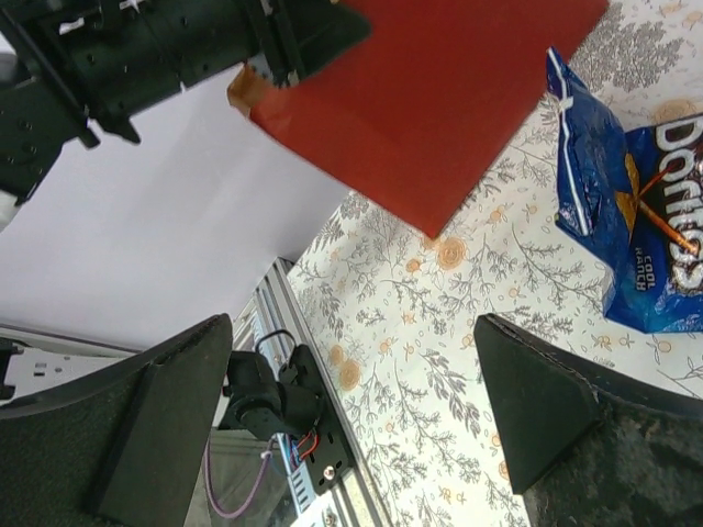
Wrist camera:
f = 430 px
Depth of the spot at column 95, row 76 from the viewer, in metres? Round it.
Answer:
0.25 metres
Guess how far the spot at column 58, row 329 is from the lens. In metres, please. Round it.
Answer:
0.70 metres
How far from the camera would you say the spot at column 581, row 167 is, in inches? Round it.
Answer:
11 inches
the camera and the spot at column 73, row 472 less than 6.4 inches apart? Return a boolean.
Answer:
True
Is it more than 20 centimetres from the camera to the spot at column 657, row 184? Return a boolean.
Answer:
True
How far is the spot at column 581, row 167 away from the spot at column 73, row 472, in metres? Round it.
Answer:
0.29 metres
